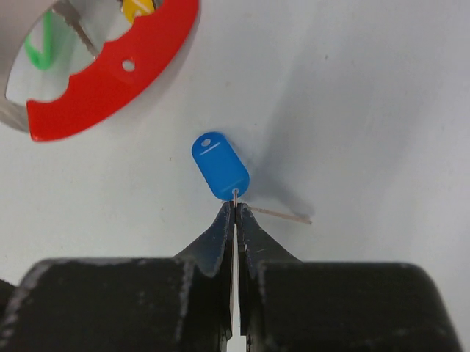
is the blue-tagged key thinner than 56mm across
yes
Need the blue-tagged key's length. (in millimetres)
42
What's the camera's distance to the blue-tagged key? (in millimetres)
162
